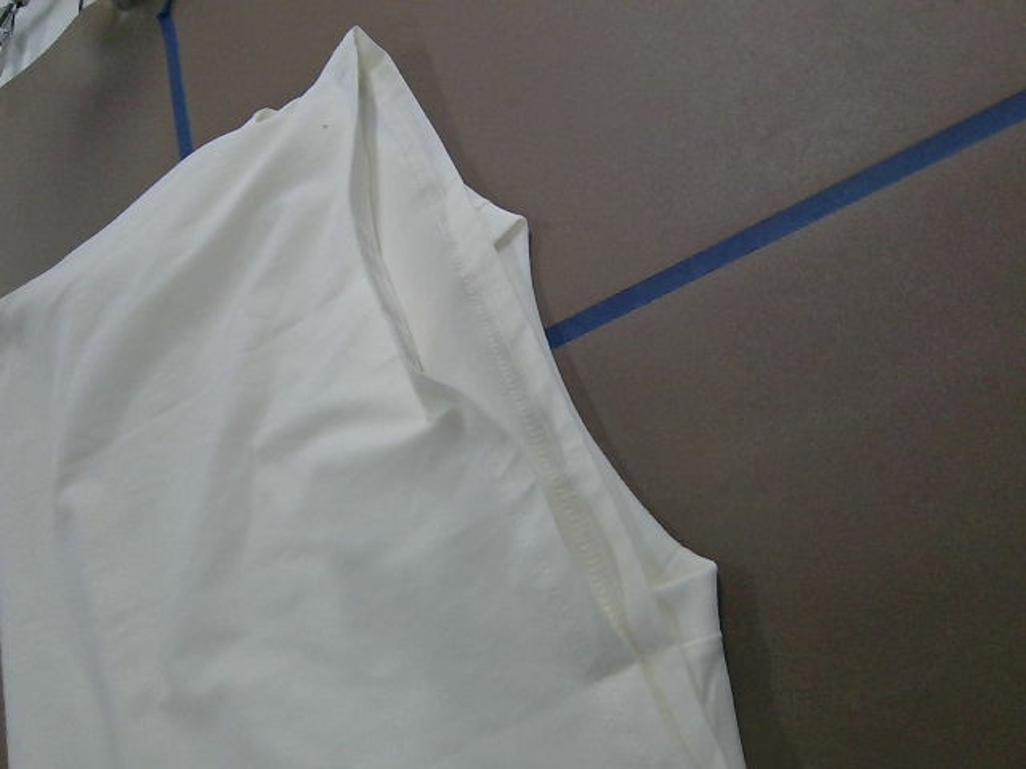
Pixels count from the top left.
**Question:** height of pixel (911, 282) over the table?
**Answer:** Its height is 0.000 m.

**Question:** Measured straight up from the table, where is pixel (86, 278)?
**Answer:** Its height is 0.018 m.

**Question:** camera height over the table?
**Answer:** It's 0.268 m up.

